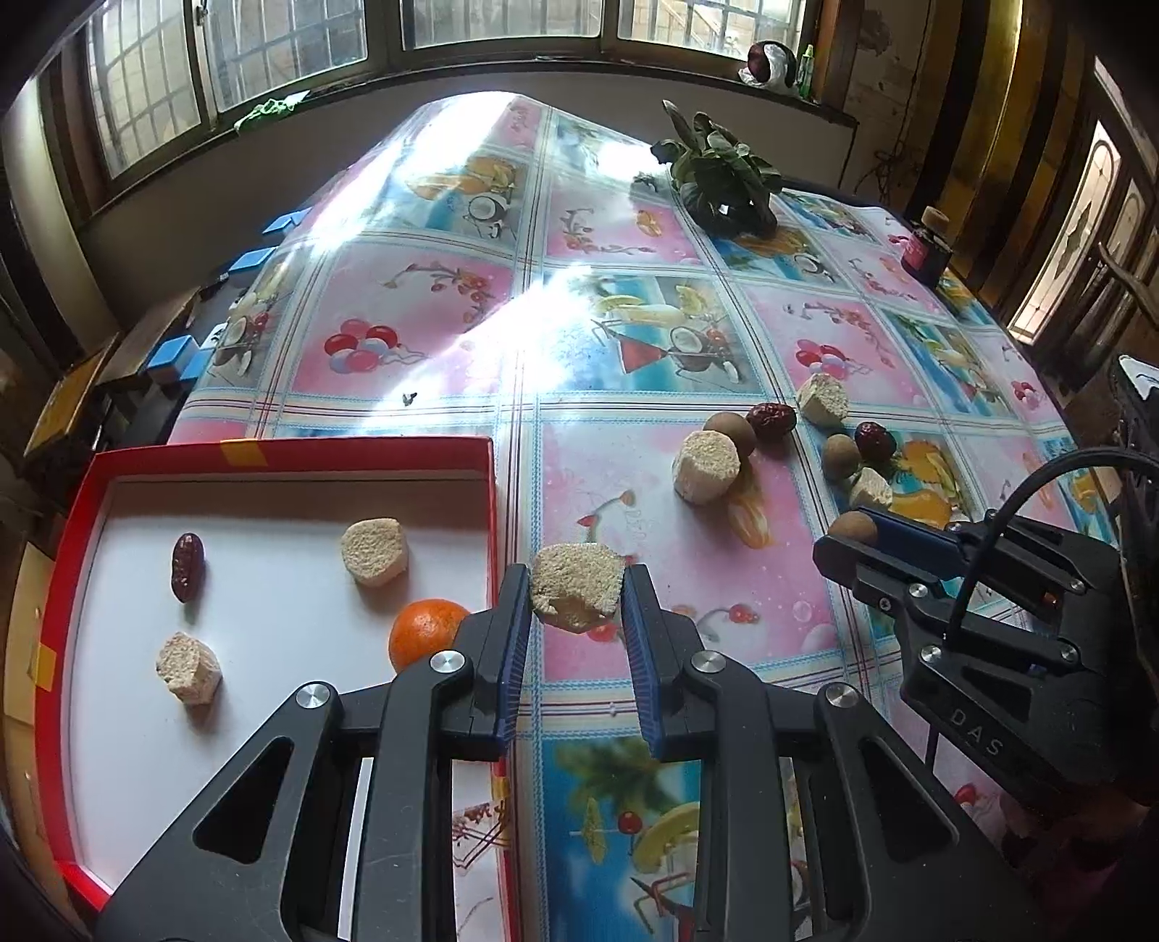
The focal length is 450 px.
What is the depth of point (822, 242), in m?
0.386
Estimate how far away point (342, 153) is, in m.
0.868
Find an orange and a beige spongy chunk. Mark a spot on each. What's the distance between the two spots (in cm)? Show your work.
Orange: at (424, 629), depth ~ 12.9 cm
Beige spongy chunk: at (577, 580), depth ~ 11.5 cm
Offset across the image ~ 5.2 cm
Depth offset = 12.9 - 11.5 = 1.4 cm
Total distance = sqrt(offset across the image**2 + depth offset**2) = sqrt(5.2**2 + 1.4**2) = 5.4 cm
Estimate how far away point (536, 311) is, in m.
0.275
